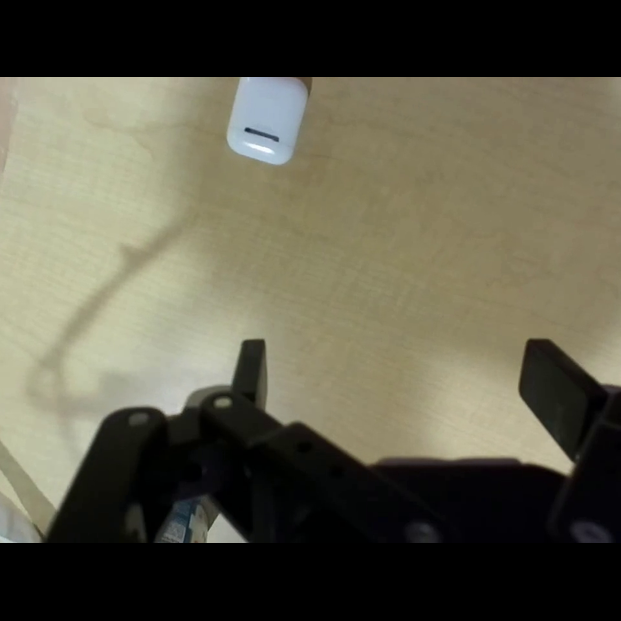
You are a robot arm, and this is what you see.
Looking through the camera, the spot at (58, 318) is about 13.4 inches away.
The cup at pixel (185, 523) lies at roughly 13.8 inches from the camera.
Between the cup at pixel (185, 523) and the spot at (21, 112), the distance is 11.8 inches.
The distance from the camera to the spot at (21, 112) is 11.8 inches.
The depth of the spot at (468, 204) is 13.2 inches.
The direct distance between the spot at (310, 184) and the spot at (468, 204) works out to 4.4 inches.
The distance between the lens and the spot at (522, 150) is 12.8 inches.
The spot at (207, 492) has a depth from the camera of 4.6 inches.
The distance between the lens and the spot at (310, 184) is 12.7 inches.
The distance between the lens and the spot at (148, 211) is 12.6 inches.
